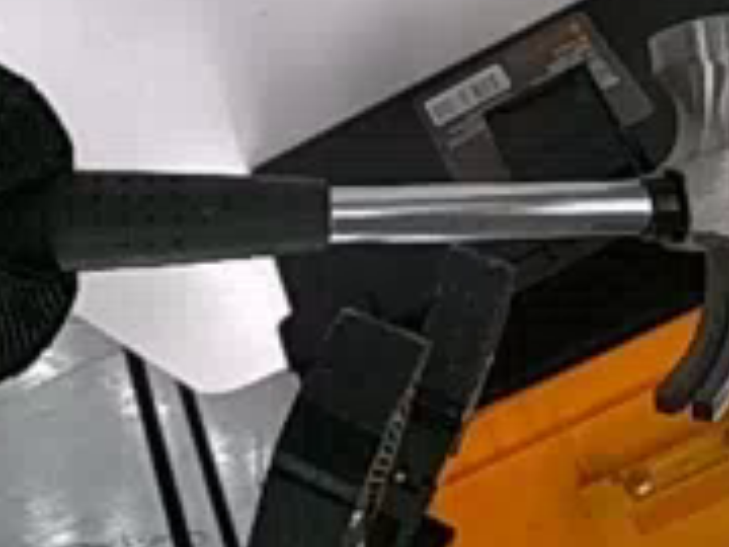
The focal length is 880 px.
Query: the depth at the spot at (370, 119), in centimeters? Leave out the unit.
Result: 51
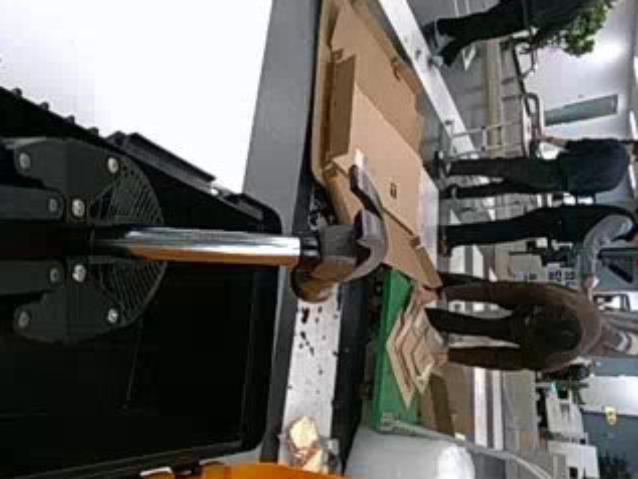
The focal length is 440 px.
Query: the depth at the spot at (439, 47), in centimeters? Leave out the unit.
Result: 450
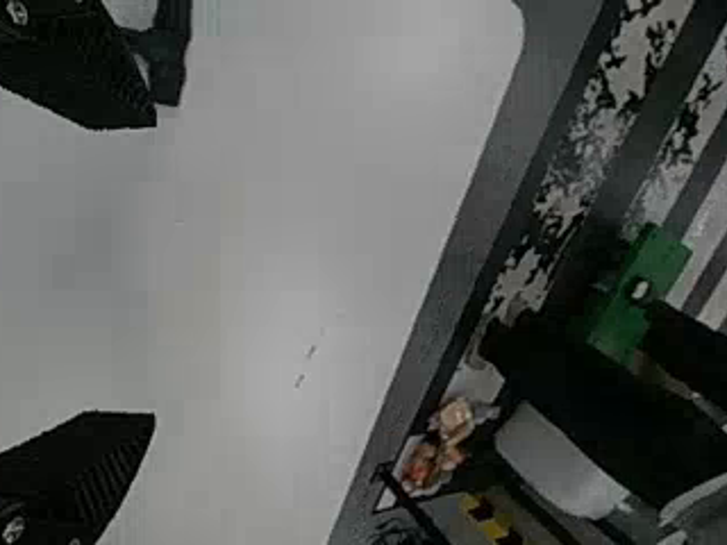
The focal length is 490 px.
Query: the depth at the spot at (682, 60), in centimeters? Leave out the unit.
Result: 207
